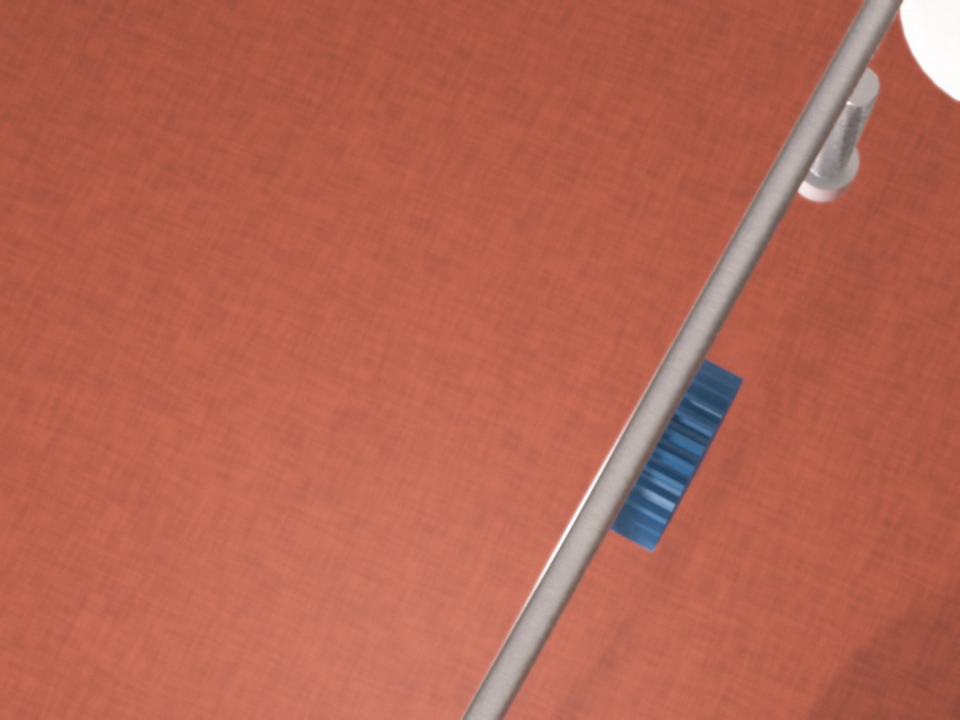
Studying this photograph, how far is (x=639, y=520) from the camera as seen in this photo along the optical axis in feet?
2.112

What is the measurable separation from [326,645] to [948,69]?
36.8 centimetres

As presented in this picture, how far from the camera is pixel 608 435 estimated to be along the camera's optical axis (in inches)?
41.73

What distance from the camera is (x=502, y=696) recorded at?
0.604 metres

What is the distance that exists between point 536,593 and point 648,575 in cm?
43.8

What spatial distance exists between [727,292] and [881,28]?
0.079 meters

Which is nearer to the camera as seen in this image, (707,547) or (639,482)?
(639,482)

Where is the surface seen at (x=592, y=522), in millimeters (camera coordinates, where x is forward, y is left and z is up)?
(615, -26, -38)

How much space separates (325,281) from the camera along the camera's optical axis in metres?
1.075

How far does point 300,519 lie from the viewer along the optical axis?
104.9cm

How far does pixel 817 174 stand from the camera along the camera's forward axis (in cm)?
74.7

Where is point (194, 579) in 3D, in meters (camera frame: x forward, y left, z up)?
(1.043, 0.113, -0.087)

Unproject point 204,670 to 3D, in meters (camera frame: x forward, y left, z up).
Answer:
(1.033, 0.108, -0.122)

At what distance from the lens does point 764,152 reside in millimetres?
1092

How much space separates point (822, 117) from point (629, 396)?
1.409ft

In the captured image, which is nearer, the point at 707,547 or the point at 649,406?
the point at 649,406

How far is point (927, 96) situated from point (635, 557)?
0.764 ft

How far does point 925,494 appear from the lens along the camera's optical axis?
3.462 ft

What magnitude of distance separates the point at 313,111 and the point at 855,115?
43.1 cm

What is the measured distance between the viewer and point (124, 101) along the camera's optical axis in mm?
1095
